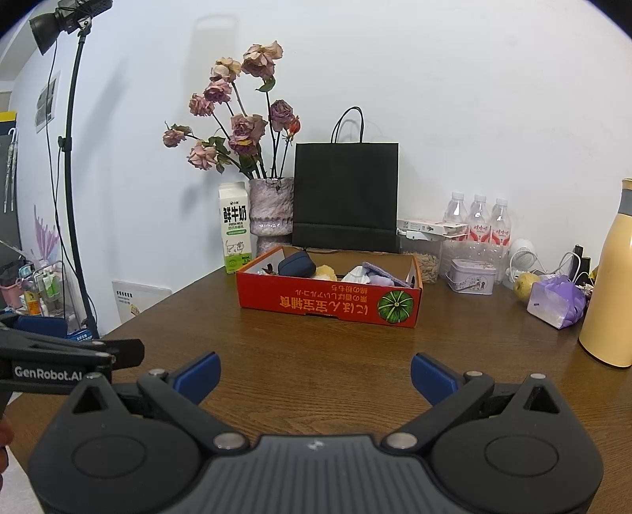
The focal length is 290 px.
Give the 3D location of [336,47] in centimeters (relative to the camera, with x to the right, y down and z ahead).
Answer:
(5.5, -67.2, 62.8)

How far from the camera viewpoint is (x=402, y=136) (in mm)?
680

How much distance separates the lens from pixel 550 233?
0.628 meters

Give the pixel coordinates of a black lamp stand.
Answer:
(68, 167)

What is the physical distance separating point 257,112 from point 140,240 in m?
0.705

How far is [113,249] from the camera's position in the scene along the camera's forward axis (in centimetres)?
111.0

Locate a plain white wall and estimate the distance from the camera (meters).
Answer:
[454, 99], 0.600 meters

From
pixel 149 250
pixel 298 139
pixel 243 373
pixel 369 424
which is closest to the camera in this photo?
pixel 369 424

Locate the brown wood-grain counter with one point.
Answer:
[316,348]

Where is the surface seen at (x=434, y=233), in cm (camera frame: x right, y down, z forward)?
(26.3, -11.6, 61.4)

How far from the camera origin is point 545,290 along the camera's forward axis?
0.466m

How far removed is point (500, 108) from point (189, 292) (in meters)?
0.927

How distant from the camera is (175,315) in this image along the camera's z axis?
0.519 m

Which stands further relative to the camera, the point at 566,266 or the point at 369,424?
the point at 566,266

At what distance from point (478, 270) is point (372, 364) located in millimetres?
396

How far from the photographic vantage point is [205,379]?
111mm

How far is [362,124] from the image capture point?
659 millimetres

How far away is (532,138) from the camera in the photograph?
0.563 metres

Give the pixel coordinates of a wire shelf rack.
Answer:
[49,285]

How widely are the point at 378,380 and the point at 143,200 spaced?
108.6cm

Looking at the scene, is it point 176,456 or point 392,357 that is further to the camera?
point 392,357
